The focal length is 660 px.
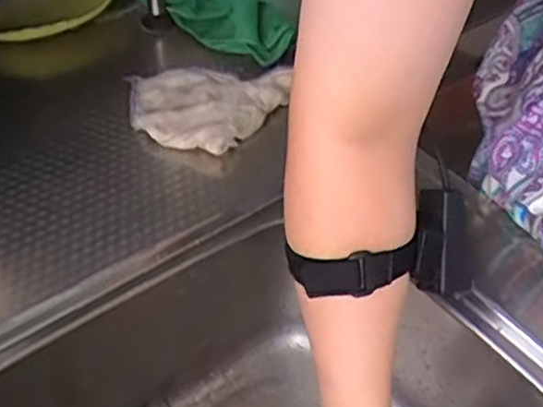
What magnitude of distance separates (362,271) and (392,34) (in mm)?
141

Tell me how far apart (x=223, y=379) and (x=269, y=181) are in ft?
0.663

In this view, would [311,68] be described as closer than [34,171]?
Yes

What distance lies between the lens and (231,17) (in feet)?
2.483

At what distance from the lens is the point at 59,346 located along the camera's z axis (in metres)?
0.485

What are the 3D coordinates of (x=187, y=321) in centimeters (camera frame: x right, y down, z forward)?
(-7.3, 10.2, 57.1)

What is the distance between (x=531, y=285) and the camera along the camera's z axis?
520 mm

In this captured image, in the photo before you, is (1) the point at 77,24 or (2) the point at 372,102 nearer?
(2) the point at 372,102

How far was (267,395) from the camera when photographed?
0.633 meters

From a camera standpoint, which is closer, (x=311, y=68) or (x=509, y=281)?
(x=311, y=68)

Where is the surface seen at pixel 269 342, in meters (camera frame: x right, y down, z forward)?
(-0.002, 0.138, 0.654)

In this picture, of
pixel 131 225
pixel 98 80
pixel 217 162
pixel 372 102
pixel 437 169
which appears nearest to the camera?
pixel 372 102

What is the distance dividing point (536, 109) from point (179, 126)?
30.9 centimetres

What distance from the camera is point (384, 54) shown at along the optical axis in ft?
1.095

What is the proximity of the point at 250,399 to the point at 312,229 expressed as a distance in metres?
0.300

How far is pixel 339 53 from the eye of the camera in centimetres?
34.3

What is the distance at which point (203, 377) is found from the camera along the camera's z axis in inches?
24.84

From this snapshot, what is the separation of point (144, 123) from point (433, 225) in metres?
0.300

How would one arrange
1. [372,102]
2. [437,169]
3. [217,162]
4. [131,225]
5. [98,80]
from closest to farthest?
[372,102] → [437,169] → [131,225] → [217,162] → [98,80]

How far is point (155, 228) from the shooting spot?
537mm

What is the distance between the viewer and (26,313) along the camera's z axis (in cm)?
47.7

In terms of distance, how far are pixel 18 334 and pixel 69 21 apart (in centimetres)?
38.5

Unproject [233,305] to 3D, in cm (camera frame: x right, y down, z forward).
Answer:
(-3.5, 9.3, 60.0)
